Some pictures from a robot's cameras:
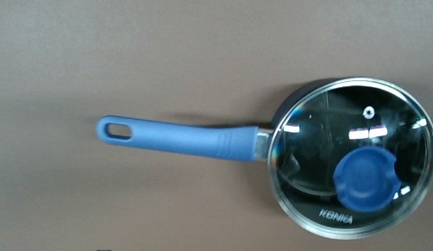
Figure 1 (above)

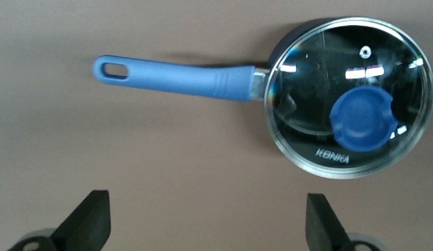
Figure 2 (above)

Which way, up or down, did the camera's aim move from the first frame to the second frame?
Down.

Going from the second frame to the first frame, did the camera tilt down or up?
Up.

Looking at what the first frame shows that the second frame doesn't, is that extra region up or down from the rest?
Up.

